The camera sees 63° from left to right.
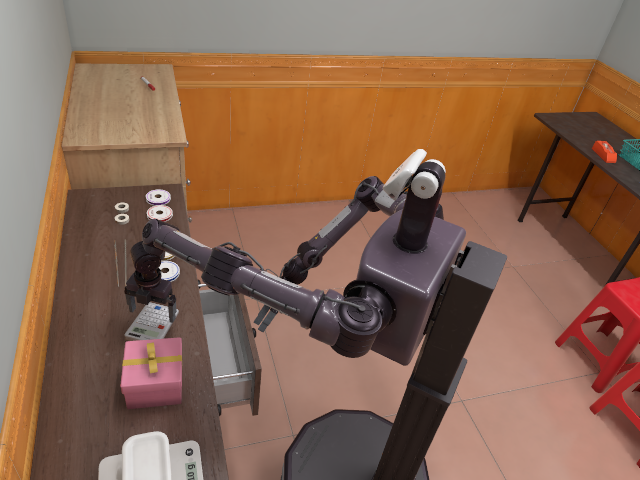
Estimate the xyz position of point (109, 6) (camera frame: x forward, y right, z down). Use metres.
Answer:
(2.414, -0.982, -1.089)

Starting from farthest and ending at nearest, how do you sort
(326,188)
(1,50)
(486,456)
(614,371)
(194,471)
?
(326,188), (614,371), (486,456), (1,50), (194,471)

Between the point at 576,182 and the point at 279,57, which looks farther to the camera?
the point at 576,182

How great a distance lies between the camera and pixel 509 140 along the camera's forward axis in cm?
363.4

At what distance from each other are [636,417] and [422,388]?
1.494 metres

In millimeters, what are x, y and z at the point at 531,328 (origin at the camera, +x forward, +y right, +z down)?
(2804, 1146, 479)

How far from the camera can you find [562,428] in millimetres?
2336

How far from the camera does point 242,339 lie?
1.640 meters

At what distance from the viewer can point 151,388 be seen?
1245 mm

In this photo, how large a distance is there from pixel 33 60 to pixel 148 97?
697 mm

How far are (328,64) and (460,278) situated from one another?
83.33 inches

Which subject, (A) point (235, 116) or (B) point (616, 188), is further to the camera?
(B) point (616, 188)

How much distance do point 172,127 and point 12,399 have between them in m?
1.309

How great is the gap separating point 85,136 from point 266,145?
1.283 meters

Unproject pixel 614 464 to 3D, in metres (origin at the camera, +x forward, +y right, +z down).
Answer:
(2.226, 1.267, 0.966)

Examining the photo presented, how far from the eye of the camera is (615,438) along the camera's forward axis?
2328 mm

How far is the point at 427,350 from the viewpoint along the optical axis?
123.3cm

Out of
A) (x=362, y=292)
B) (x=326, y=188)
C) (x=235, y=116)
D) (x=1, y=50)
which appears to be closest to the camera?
(x=362, y=292)

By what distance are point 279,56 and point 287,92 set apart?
21.4 centimetres

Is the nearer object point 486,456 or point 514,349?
point 486,456

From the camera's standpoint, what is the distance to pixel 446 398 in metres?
1.279

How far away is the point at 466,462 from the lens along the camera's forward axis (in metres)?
2.152

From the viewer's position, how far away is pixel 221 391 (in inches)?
59.97
